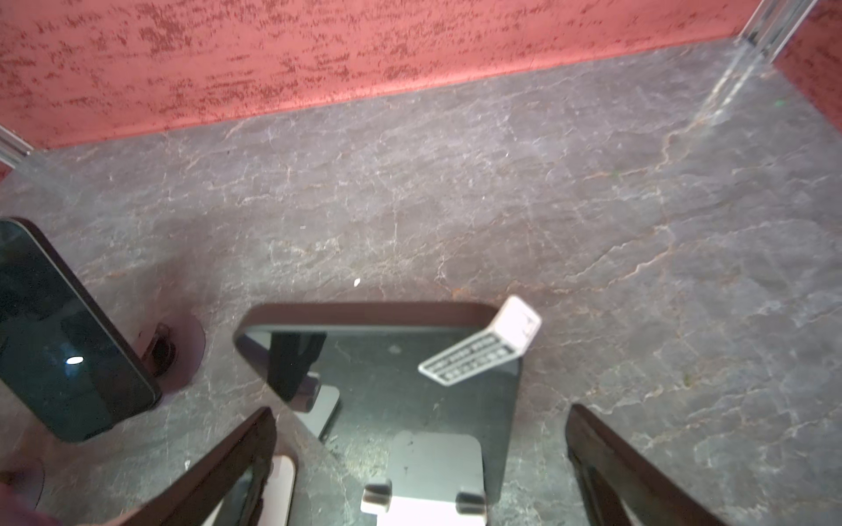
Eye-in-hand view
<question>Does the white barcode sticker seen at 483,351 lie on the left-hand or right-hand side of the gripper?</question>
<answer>right</answer>
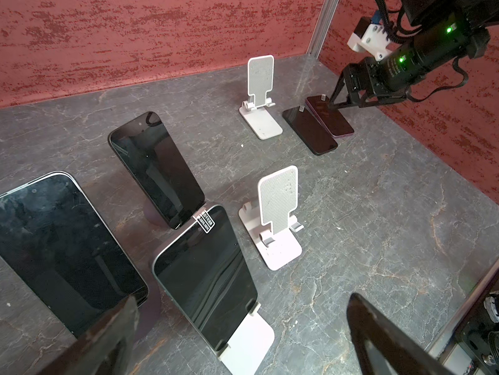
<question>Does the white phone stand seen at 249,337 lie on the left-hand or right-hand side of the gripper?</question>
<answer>right</answer>
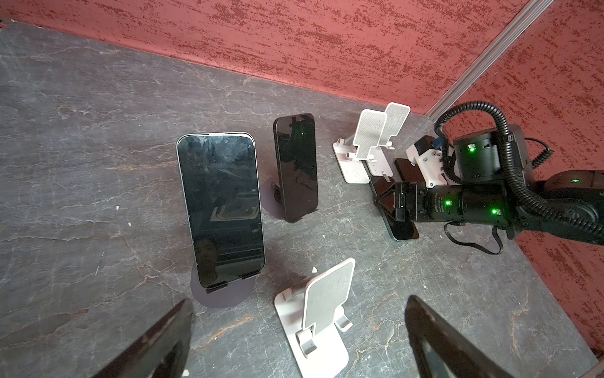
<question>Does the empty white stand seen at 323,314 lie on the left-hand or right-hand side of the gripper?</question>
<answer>right</answer>
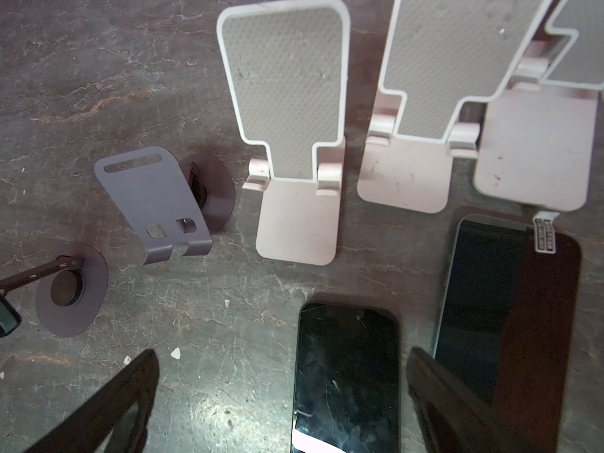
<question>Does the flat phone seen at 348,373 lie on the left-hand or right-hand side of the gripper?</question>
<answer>right</answer>
